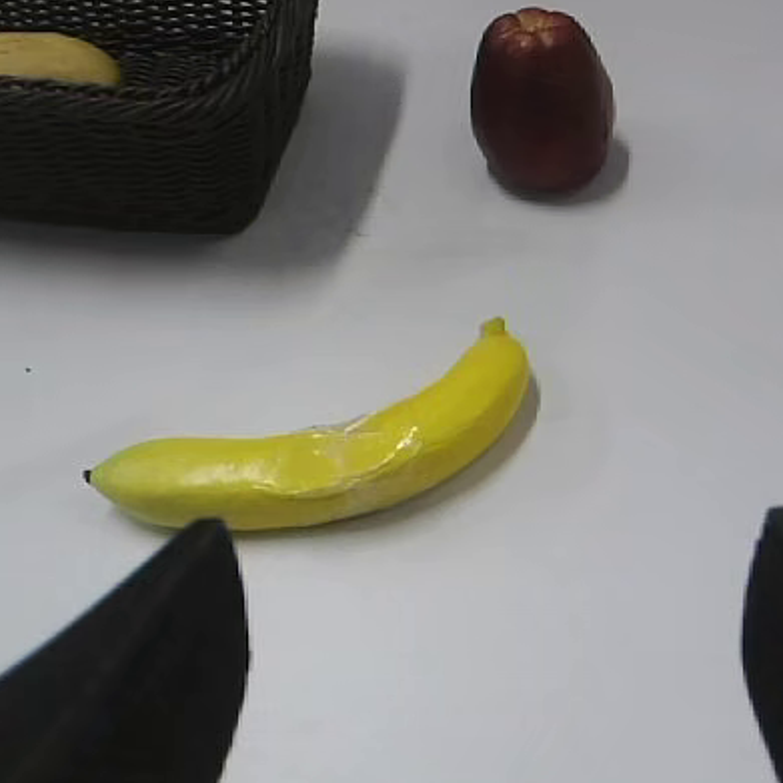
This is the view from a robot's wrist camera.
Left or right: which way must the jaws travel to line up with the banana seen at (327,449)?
left

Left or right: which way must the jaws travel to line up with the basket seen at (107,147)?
left

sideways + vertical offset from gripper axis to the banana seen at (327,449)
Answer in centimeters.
left: 6cm, down: 10cm

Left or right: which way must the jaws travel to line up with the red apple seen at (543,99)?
right

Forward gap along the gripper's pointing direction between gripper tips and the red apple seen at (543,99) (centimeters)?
roughly 37cm

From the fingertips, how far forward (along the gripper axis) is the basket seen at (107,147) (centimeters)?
roughly 34cm

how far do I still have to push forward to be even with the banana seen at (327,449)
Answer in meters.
roughly 0.23m

